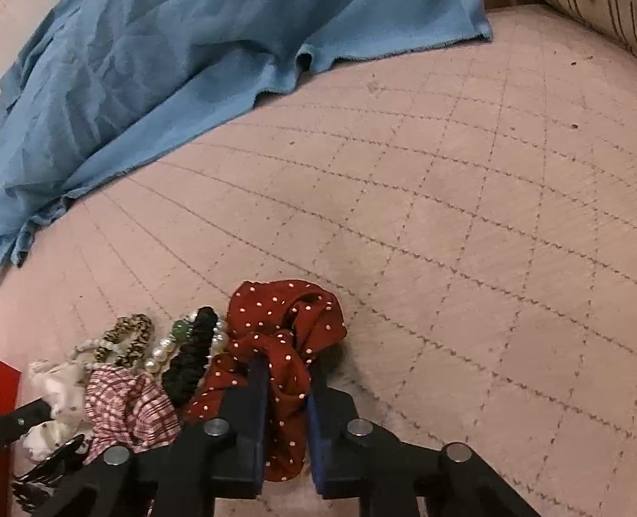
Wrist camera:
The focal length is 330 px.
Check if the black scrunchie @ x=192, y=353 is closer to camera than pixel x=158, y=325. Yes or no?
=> yes
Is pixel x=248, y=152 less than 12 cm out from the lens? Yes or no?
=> no
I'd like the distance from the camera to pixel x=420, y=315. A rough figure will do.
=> 13 cm
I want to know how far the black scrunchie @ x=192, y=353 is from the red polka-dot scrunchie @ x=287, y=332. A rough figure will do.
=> 5 cm
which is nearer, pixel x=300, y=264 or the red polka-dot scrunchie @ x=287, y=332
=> the red polka-dot scrunchie @ x=287, y=332
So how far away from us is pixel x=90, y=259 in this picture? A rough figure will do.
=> 27 cm
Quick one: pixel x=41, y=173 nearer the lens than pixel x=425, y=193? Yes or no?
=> no
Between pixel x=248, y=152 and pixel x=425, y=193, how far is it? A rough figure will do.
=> 16 cm
